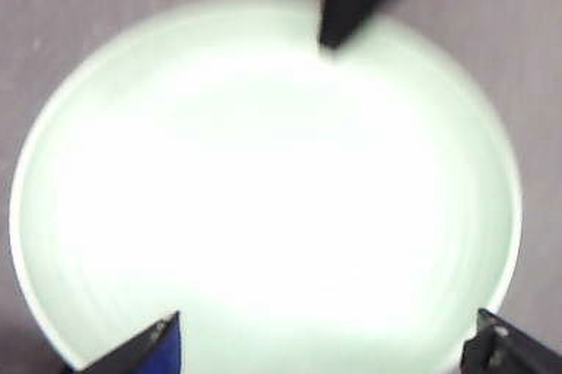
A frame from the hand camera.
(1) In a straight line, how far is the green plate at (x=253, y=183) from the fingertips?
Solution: 7.6 inches.
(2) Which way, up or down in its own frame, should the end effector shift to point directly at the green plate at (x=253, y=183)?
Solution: Down.
